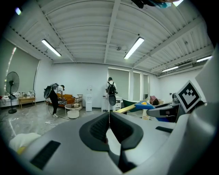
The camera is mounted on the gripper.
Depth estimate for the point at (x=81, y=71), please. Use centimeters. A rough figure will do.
298
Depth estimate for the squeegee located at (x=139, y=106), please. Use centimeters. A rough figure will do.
19
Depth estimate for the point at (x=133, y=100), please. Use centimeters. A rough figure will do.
358
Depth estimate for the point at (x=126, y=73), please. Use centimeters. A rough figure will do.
364
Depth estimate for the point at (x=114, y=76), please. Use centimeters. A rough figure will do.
343
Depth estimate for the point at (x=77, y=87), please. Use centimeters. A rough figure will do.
287
